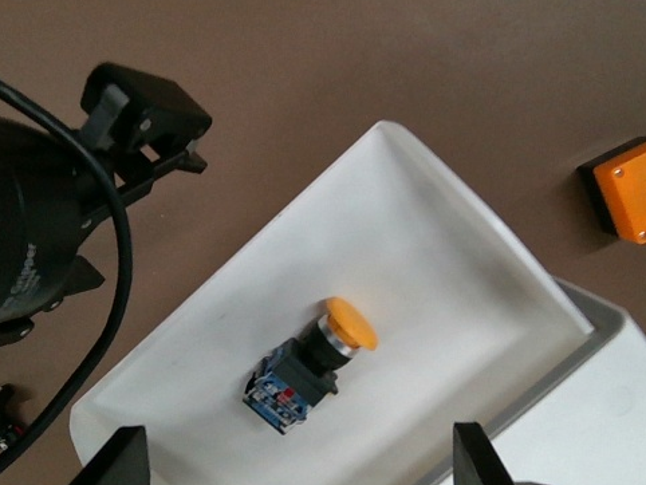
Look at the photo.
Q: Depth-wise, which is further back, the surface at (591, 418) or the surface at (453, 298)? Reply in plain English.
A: Of the surface at (591, 418) and the surface at (453, 298), the more distant from the viewpoint is the surface at (453, 298).
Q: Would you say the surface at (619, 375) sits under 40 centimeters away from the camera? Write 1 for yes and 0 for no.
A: 1
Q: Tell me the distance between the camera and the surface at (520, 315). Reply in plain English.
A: From the lens, the surface at (520, 315) is about 29.9 centimeters away.
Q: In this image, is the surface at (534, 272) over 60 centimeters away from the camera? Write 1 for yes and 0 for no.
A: 0
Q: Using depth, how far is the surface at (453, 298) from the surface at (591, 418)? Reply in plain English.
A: distance from the surface at (453, 298) to the surface at (591, 418) is roughly 9.5 centimeters
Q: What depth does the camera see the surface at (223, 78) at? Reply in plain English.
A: Along the camera's viewing axis, the surface at (223, 78) is 50.0 centimeters out.
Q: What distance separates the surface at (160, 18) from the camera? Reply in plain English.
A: The range from the camera to the surface at (160, 18) is 49.0 centimeters.
